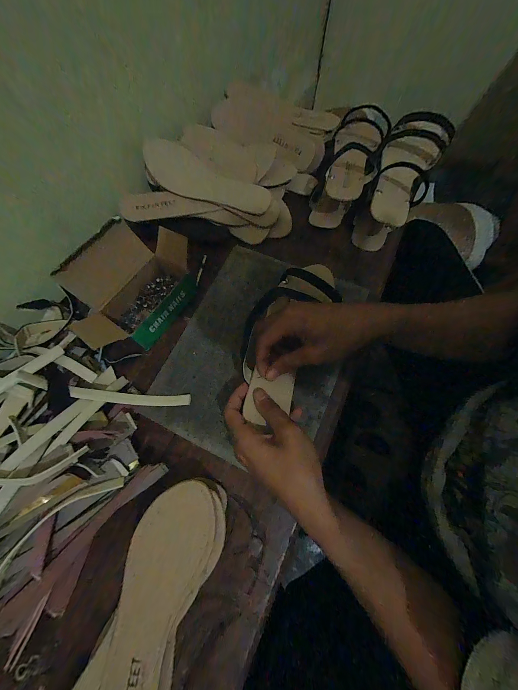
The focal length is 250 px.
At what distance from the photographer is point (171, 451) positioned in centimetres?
31.0

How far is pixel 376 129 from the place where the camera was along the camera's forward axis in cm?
42.1

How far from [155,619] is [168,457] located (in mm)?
143

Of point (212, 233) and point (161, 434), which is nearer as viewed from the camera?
point (161, 434)

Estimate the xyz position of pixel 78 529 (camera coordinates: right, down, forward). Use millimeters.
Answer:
(-191, 193, 254)

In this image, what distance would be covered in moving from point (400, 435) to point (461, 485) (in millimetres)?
85

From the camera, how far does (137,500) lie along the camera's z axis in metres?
0.280

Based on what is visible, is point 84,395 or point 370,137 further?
point 370,137

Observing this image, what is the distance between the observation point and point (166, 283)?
382mm

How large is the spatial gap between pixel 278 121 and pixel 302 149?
0.251ft

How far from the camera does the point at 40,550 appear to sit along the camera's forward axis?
9.45 inches

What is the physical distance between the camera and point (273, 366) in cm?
28.1

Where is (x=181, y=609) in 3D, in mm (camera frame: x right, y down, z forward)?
(-78, 259, 245)

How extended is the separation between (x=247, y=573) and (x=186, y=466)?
0.126m

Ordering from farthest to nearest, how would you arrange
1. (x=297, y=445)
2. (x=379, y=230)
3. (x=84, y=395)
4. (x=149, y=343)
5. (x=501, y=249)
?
(x=501, y=249) → (x=379, y=230) → (x=149, y=343) → (x=84, y=395) → (x=297, y=445)

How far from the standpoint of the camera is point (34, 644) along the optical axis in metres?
0.233

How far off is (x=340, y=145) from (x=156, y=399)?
0.510 meters

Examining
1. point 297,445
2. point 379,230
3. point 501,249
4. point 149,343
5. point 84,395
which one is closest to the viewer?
point 297,445

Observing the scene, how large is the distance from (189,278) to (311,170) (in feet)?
0.987

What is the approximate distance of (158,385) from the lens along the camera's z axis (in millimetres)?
324

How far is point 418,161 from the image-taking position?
0.424 m

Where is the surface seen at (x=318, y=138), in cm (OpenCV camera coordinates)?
(10.2, -36.8, 46.2)

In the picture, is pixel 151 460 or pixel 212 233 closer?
pixel 151 460
